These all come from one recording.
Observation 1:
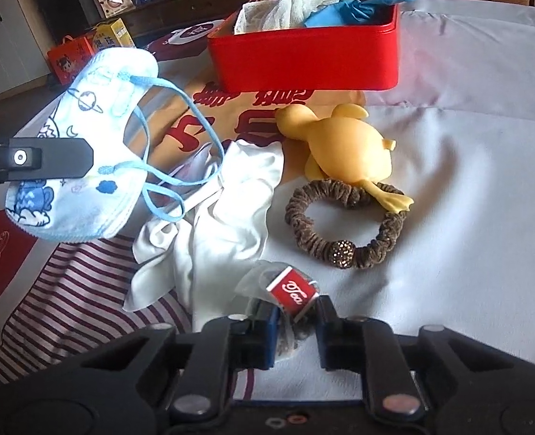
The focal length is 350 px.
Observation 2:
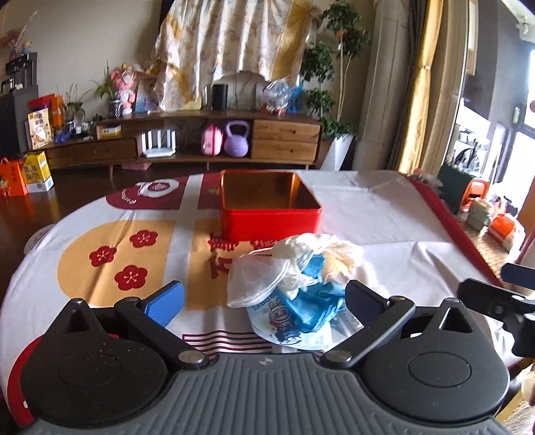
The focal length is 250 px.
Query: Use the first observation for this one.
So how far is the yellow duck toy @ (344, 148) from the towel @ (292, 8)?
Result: about 21.9 centimetres
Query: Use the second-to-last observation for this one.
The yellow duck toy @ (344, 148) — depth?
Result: about 20.9 centimetres
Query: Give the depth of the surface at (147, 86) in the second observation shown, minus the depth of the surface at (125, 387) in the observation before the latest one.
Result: 157.0 centimetres
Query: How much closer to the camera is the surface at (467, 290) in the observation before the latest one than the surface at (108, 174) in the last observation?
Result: 161.1 centimetres
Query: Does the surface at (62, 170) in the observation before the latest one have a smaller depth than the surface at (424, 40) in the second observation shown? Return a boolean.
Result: true
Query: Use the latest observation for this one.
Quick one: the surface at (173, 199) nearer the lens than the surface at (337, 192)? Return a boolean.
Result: true
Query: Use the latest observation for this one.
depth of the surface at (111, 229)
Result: about 43.7 centimetres
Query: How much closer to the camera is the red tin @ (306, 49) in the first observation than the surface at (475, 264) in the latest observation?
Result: 15.1 centimetres
